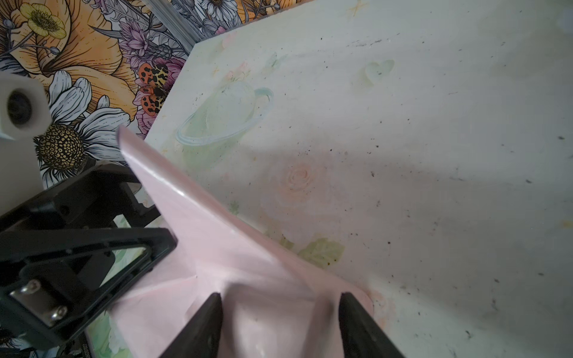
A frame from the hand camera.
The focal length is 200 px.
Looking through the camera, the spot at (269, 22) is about 0.435 m away.
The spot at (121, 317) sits 0.124 m from the camera.
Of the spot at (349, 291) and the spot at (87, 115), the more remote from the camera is the spot at (87, 115).
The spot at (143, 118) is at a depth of 0.616 m.
